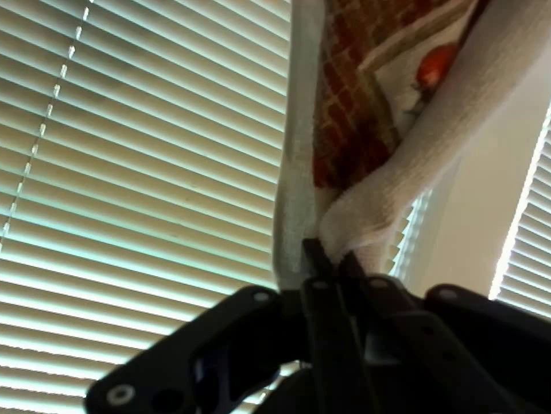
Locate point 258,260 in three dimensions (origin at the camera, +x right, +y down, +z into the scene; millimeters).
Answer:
(-20, 63, 493)

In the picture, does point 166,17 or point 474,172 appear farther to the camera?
point 474,172

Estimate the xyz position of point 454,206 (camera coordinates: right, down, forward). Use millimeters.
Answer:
(249, -1, 603)

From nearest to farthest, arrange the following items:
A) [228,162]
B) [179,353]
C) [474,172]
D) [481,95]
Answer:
[179,353]
[481,95]
[228,162]
[474,172]

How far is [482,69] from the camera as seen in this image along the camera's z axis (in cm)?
12.7

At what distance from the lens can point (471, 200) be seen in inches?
24.27

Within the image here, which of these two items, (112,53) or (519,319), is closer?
(519,319)

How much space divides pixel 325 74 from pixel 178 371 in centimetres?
10.1

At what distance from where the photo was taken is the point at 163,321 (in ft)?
1.485

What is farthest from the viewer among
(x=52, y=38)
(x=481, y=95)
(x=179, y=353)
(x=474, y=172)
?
(x=474, y=172)

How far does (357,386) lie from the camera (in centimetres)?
7.8

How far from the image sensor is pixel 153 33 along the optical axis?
42.0 cm

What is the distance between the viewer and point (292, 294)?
131 mm

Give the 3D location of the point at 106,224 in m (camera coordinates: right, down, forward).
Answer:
(-0.171, 0.018, 0.418)

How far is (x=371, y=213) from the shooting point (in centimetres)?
13.8

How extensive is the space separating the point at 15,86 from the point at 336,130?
13.91 inches

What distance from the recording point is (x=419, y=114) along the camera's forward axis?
13.7 cm

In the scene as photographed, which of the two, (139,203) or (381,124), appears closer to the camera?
(381,124)

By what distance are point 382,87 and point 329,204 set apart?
42 millimetres

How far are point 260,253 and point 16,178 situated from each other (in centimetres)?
26.3

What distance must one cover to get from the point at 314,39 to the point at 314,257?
0.239ft

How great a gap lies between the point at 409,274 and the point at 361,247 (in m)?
0.477

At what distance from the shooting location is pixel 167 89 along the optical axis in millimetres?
431
